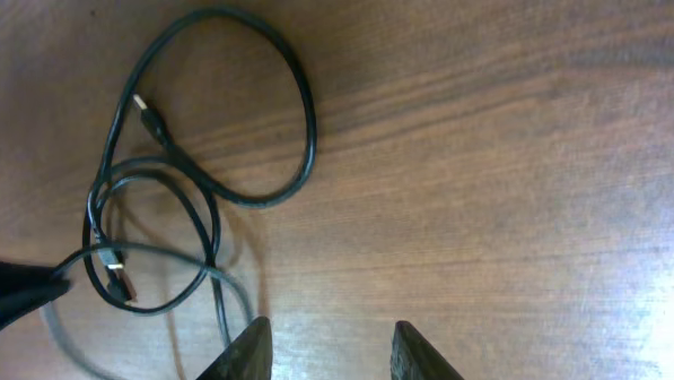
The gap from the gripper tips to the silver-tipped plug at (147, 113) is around 230 millimeters.
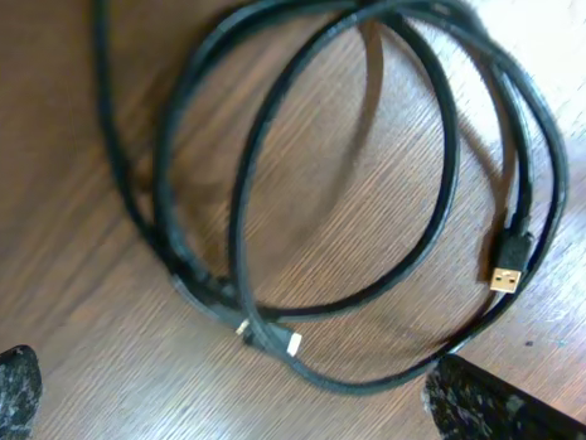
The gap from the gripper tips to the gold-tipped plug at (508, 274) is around 175 millimeters.
